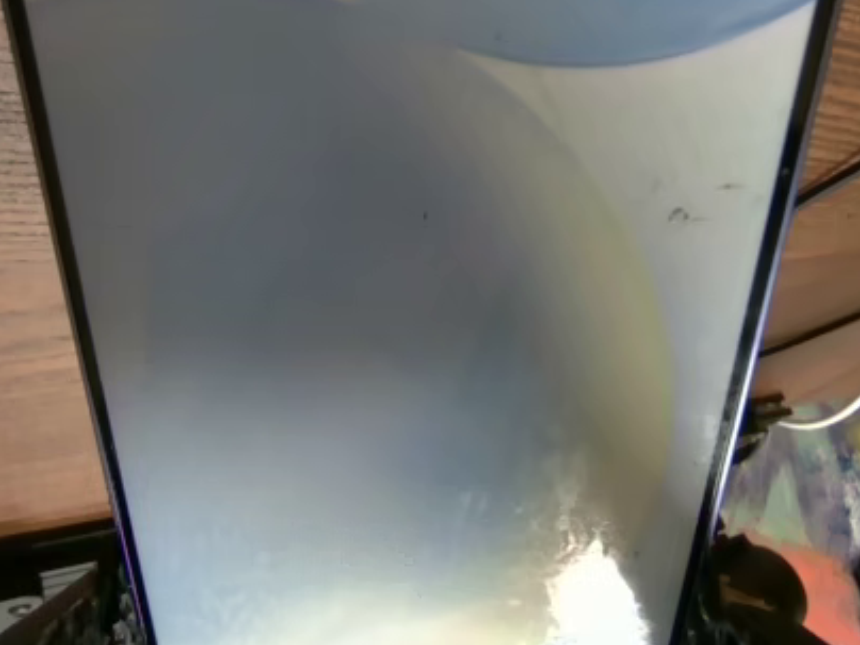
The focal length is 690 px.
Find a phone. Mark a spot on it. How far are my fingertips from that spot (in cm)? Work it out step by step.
Where the fingertips would meet: at (418, 601), depth ≈ 9.5 cm
Phone: at (416, 182), depth ≈ 7.2 cm
Ahead = object depth − fingertip depth = 7.2 − 9.5 = -2.3 cm
Right of the fingertips ≈ 0.0 cm
Down from the fingertips ≈ -5.2 cm
Straight-line distance = √(ahead² + right² + down²) = √((-2.3)² + 0.0² + (-5.2)²) = 5.7 cm
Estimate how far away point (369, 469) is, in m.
0.088
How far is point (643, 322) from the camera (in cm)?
8.0
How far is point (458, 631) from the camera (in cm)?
10.2
